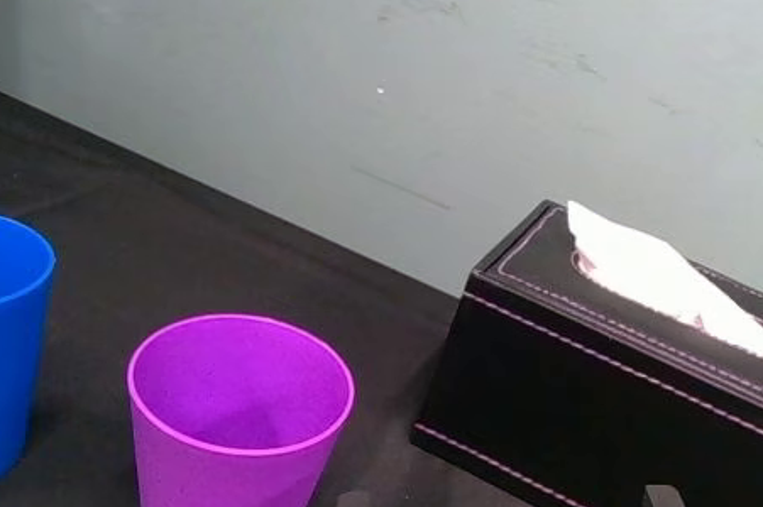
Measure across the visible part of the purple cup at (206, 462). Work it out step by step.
Real size ~ 5.5 cm
Opposite edges: (138, 470), (330, 450)
Size in pixels = sqrt((330 - 138)**2 + (470 - 450)**2) = 193 px
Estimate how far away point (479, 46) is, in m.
0.632
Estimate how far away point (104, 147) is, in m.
0.476
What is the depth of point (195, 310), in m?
0.350
